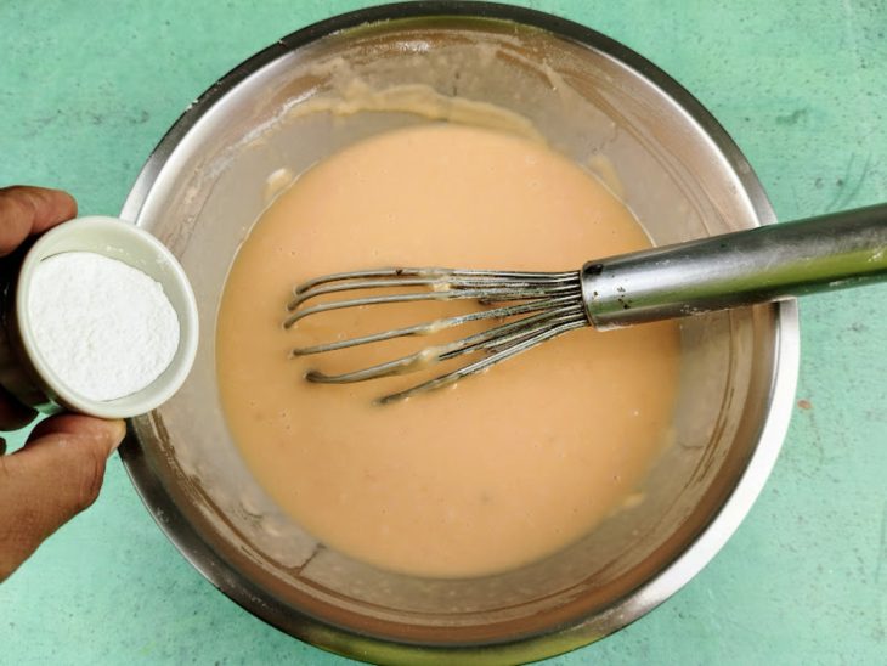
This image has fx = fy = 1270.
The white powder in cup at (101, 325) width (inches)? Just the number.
1.7
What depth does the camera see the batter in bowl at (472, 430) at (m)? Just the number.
0.491
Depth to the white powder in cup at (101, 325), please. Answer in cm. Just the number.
41.3
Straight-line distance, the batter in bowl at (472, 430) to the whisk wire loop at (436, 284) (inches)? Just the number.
2.3
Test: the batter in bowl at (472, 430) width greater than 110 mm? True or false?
True.
